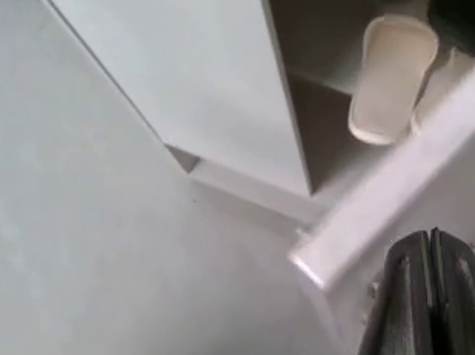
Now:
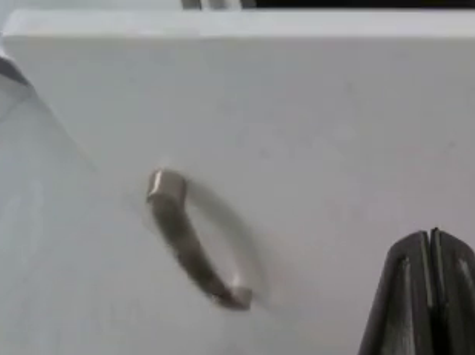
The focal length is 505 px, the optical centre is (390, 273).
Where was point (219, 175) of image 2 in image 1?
out of view
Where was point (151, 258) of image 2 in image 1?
[94, 118]
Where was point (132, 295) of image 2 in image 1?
[82, 157]
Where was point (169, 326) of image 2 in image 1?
[128, 185]
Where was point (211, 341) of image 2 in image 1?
[173, 197]
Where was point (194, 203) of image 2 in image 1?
out of view
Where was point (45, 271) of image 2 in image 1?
out of view
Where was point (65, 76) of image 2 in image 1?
out of view
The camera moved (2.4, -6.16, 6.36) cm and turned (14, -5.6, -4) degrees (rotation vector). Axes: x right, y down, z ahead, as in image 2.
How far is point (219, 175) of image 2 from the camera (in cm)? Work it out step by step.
Same point in image 1: out of view, so can't triangulate
Estimated depth ≈ 18.5 cm
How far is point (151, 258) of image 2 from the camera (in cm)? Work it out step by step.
Same point in image 1: (94, 118)
Lens distortion: small
Without the rotation = (94, 118) rotated by (-14, 5.6, 4) degrees = (175, 234)
Shift in x = 175 - 151 = 24 px
Pixels from centre = 175 - 390 = -215 px
Depth = (focal length × move right - pixels from centre × move ahead) / shift = (505 × 2.4 - (-215) × 6.36) / 24 = (1212 - (-1367.4)) / 24 = 2579.4 / 24 = 107.5 cm
